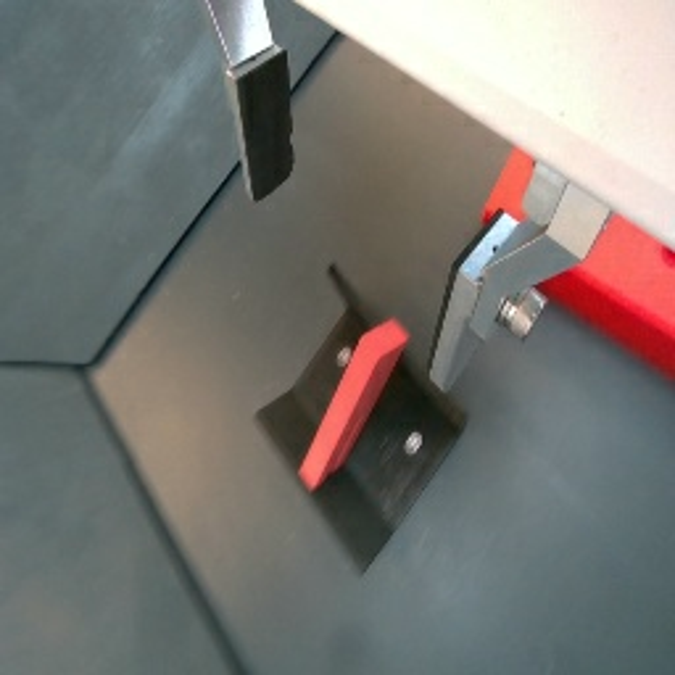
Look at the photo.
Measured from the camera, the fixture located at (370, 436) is 32.5 centimeters away.
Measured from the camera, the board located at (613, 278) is 26.1 centimeters away.
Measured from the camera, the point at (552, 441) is 29.8 centimeters away.
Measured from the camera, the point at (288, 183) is 39.7 centimeters away.
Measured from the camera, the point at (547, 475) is 29.4 centimeters away.
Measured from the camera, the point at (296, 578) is 32.7 centimeters away.
